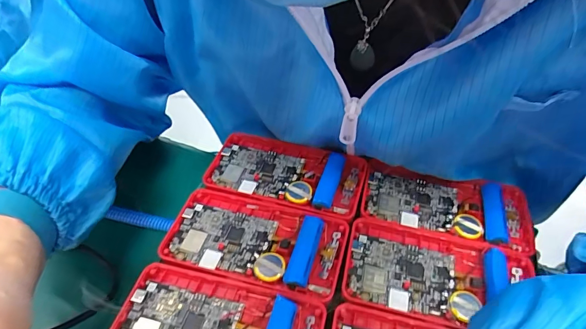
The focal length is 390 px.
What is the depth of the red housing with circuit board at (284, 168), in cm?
30.9
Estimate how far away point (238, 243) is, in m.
0.260
